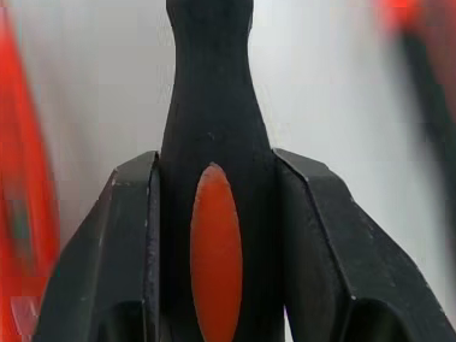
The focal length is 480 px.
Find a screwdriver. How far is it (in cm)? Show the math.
Location: (214, 216)
Opposite edges: (163, 136), (266, 135)
Apparent size = √((266 − 163)² + (136 − 135)²) = 103 px
Real size ≈ 1.8 cm
Depth = focal length × real size / apparent size = 480 × 1.8 / 103 = 8.4 cm
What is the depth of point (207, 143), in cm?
8.1
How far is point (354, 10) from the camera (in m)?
0.135
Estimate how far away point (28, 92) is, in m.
0.121
